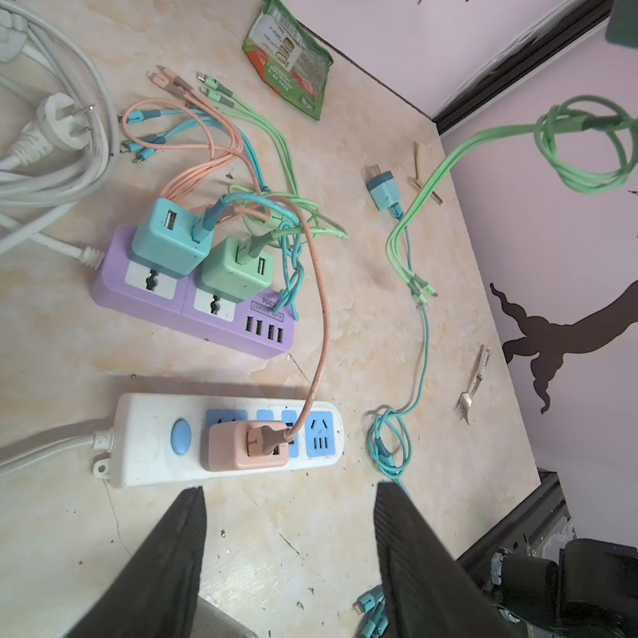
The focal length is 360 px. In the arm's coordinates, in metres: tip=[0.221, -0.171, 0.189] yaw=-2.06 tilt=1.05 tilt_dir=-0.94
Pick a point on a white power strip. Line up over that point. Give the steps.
White power strip: at (152, 436)
Where the gripper would land: (111, 492)
Offset right in the picture ≈ 0.011 m
Offset up in the picture ≈ 0.028 m
Picture right, in the arm's axes = (cos(yaw), sin(yaw)) = (cos(-2.06), sin(-2.06)) = (-0.470, -0.883)
Picture up, in the arm's axes = (-sin(yaw), cos(yaw)) = (0.883, -0.470)
Move = offset right × picture right + offset up × picture up = 0.011 × (-0.470, -0.883) + 0.028 × (0.883, -0.470) = (0.020, -0.023) m
Goal = tip + move = (0.221, -0.171) + (0.020, -0.023) = (0.241, -0.194) m
Length of the move = √(0.020² + (-0.023)²) = 0.030 m
Already lined up (within 0.02 m)? 0.030 ≥ 0.02, so no
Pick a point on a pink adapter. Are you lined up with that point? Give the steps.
Pink adapter: at (246, 444)
Where the gripper would land: (111, 492)
Offset right in the picture ≈ 0.052 m
Offset up in the picture ≈ 0.023 m
Picture right, in the arm's axes = (cos(yaw), sin(yaw)) = (cos(-2.06), sin(-2.06)) = (-0.470, -0.883)
Picture up, in the arm's axes = (-sin(yaw), cos(yaw)) = (0.883, -0.470)
Move = offset right × picture right + offset up × picture up = 0.052 × (-0.470, -0.883) + 0.023 × (0.883, -0.470) = (-0.004, -0.057) m
Goal = tip + move = (0.221, -0.171) + (-0.004, -0.057) = (0.217, -0.228) m
Length of the move = √((-0.004)² + (-0.057)²) = 0.057 m
Lined up (within 0.02 m)? 0.057 ≥ 0.02, so no
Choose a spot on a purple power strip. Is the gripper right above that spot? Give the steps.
Purple power strip: at (192, 309)
Where the gripper would land: (111, 492)
Offset right in the picture ≈ 0.027 m
Offset up in the picture ≈ 0.112 m
Picture right, in the arm's axes = (cos(yaw), sin(yaw)) = (cos(-2.06), sin(-2.06)) = (-0.470, -0.883)
Picture up, in the arm's axes = (-sin(yaw), cos(yaw)) = (0.883, -0.470)
Move = offset right × picture right + offset up × picture up = 0.027 × (-0.470, -0.883) + 0.112 × (0.883, -0.470) = (0.086, -0.076) m
Goal = tip + move = (0.221, -0.171) + (0.086, -0.076) = (0.307, -0.247) m
Length of the move = √(0.086² + (-0.076)²) = 0.115 m
Lined up (within 0.02 m)? 0.115 ≥ 0.02, so no
